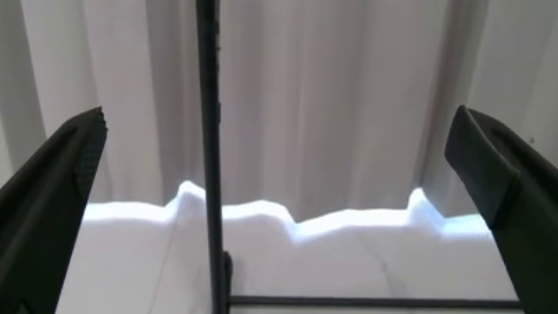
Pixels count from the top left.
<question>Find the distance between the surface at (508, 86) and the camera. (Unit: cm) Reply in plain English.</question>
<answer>The depth is 104.4 centimetres.</answer>
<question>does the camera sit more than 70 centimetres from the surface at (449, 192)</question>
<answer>Yes</answer>
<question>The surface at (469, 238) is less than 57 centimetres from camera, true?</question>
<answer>No</answer>
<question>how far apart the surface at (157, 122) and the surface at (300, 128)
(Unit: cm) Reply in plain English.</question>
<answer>About 34.9 centimetres apart.</answer>
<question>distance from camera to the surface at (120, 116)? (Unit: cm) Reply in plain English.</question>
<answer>105.8 centimetres, roughly.</answer>
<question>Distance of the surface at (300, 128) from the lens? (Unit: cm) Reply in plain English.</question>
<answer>About 109.0 centimetres from the camera.</answer>
